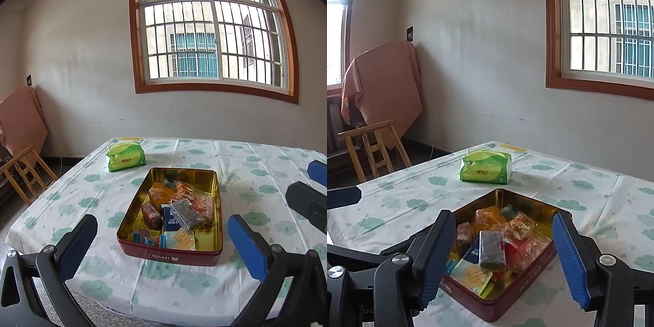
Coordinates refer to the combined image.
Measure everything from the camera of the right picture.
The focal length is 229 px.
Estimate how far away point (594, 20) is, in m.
1.317
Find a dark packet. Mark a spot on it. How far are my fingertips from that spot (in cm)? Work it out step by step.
Where the fingertips would meet: at (505, 219), depth ≈ 12.9 cm
Dark packet: at (491, 247), depth ≈ 30.8 cm
Forward = object depth - fingertip depth = 30.8 - 12.9 = 17.9 cm
Right of the fingertips ≈ -1.8 cm
Down from the fingertips ≈ 9.3 cm
Total distance = √(forward² + right² + down²) = √(17.9² + (-1.8)² + 9.3²) = 20.3 cm
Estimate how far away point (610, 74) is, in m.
1.320
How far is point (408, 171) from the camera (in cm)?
68.6
